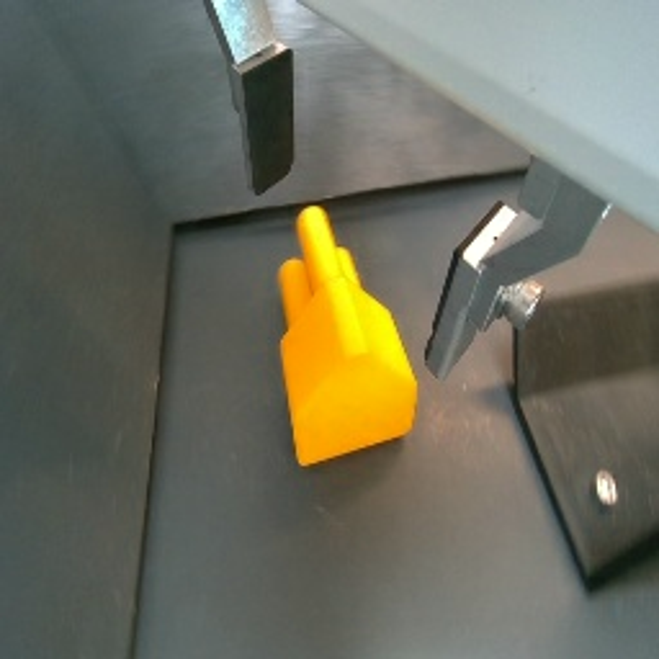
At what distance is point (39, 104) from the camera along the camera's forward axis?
245 mm

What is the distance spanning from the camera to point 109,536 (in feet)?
0.604

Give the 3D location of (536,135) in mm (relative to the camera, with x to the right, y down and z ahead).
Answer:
(33, -23, 62)

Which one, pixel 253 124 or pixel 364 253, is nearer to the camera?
pixel 253 124

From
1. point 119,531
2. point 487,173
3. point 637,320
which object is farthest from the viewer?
point 487,173

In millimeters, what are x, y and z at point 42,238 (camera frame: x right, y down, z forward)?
(-149, -38, 213)

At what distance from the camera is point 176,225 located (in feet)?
0.990

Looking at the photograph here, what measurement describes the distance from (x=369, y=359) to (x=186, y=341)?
5.32 inches

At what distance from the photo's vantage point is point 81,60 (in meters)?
0.283

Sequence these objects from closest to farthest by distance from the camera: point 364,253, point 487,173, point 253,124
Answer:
point 253,124 < point 364,253 < point 487,173

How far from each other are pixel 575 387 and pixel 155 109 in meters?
0.308

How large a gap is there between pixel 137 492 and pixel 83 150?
171 mm

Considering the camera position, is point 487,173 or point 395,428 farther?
point 487,173

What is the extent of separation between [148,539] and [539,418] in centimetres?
21.3

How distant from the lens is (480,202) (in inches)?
12.45

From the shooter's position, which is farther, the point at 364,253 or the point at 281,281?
the point at 364,253

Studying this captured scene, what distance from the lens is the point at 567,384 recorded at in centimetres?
22.8

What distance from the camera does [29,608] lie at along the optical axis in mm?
153

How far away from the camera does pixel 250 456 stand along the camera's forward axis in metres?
0.222

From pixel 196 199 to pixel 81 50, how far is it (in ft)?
0.359

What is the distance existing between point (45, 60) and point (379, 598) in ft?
1.041

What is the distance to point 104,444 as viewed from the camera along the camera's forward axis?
7.81 inches

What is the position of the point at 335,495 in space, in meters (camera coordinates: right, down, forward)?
(0.007, 0.064, 0.211)
